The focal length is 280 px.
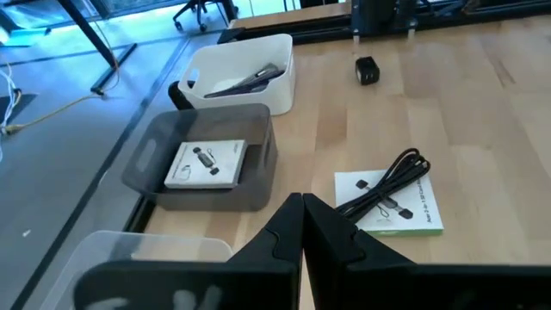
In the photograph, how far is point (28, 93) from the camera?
2927mm

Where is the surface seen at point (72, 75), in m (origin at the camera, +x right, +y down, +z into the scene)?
(-2.203, -0.888, 2.957)

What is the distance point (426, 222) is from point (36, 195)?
7.816 ft

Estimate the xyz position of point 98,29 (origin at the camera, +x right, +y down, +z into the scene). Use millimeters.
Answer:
(-2287, -1636, 3511)

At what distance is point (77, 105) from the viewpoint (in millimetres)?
2537

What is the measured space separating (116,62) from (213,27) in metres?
1.067

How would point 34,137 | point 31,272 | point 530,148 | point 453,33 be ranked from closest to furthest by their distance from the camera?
1. point 530,148
2. point 453,33
3. point 31,272
4. point 34,137

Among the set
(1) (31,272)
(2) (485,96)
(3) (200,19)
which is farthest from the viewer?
(3) (200,19)

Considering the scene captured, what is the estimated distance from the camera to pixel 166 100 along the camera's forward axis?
7.363 ft

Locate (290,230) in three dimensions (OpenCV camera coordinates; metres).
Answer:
(0.003, 0.019, 0.073)

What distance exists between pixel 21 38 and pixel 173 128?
16.523 feet

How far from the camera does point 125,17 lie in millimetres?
3596

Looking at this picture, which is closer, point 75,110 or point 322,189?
point 322,189

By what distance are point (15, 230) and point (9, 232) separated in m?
0.038

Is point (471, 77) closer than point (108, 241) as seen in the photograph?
No

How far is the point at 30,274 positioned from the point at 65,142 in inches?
43.34

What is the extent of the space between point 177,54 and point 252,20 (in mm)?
2208

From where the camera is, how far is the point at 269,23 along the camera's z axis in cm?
71.7

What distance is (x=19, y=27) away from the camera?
3799mm

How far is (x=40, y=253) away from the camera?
1.541 meters

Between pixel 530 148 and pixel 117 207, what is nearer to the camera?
pixel 530 148

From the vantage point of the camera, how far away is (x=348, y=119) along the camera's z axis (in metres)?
0.456

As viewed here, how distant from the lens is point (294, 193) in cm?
10.9
